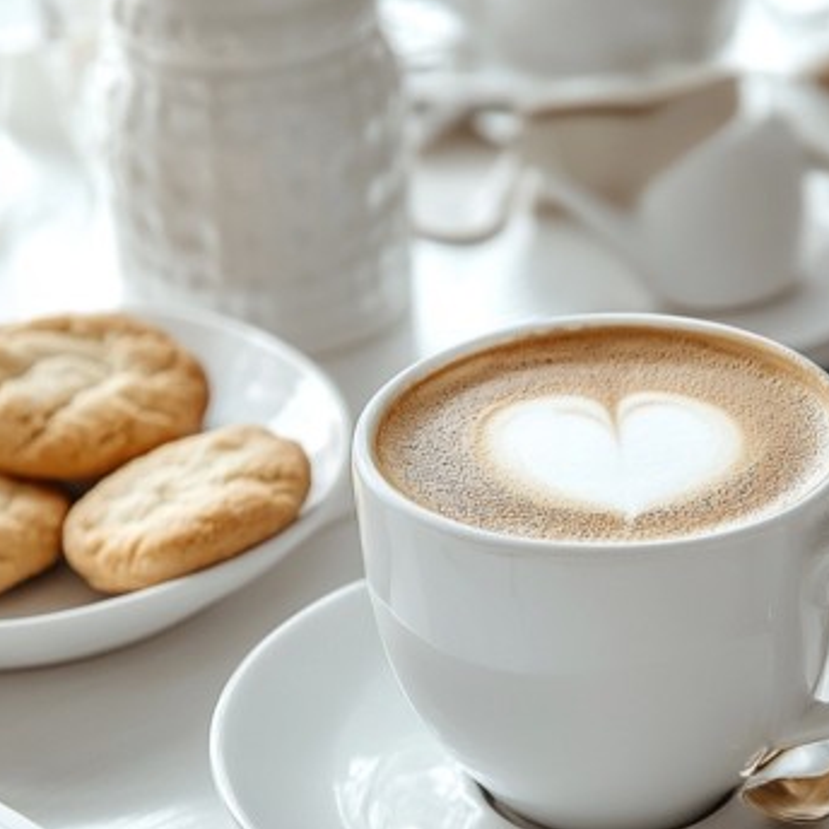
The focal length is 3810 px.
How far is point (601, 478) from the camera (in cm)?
74.9
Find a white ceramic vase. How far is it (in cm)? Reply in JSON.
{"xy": [254, 140], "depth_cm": 93.7}
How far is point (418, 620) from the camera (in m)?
0.732
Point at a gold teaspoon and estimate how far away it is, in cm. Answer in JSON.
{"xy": [827, 782], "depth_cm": 75.7}
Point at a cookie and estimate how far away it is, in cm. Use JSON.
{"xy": [186, 507], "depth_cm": 83.3}
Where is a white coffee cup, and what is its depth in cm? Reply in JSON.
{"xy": [639, 598], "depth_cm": 71.1}
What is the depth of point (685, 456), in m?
0.755
